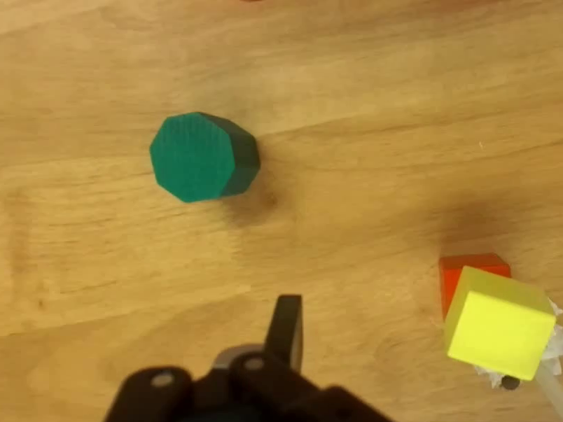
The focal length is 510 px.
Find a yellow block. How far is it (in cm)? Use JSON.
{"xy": [500, 317], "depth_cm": 18.8}
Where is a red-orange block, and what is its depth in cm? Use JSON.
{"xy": [484, 261], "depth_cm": 23.0}
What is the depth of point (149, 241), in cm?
26.8
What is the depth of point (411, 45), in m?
0.238
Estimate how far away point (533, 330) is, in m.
0.185
